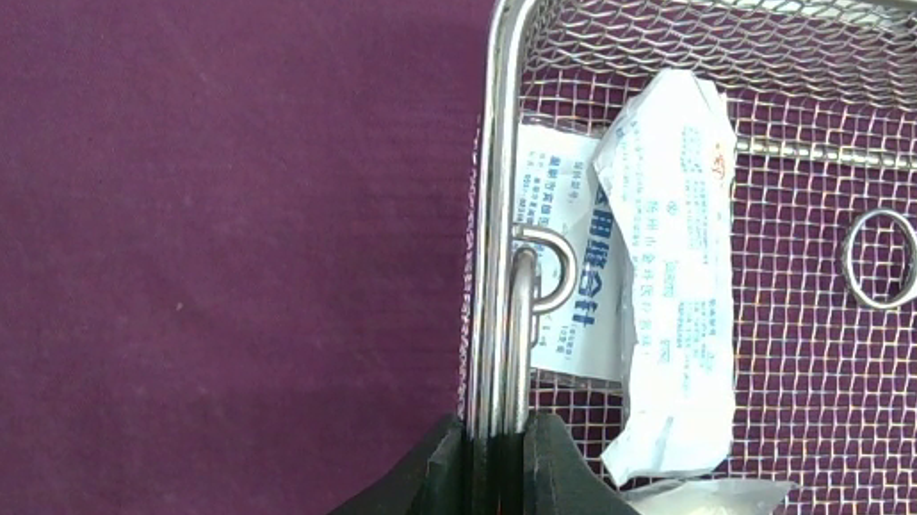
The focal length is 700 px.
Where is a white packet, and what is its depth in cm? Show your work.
Position in the image: (663, 159)
Endpoints: (665, 72), (665, 474)
Apparent span = 474 - 72 = 402 px
Real span ~ 11.0 cm
Distance from the camera = focal length * real span / apparent span = 700 * 11.0 / 402 = 19.2 cm
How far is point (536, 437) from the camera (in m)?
0.125
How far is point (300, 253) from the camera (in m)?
0.184
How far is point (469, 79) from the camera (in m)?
0.190
